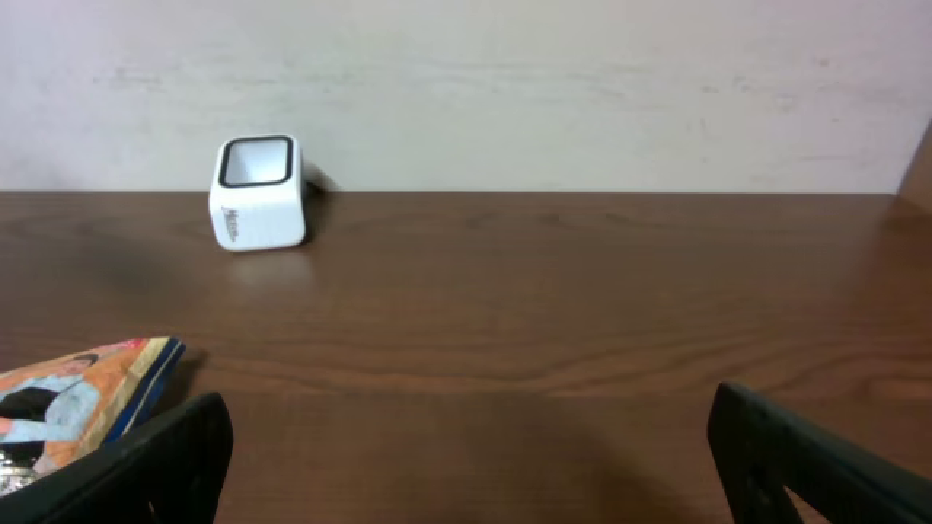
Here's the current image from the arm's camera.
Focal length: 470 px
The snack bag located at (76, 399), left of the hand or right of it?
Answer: left
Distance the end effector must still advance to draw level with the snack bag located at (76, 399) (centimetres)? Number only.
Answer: 12.0
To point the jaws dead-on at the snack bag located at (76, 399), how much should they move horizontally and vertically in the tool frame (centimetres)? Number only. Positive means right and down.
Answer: (-20.4, 9.8)
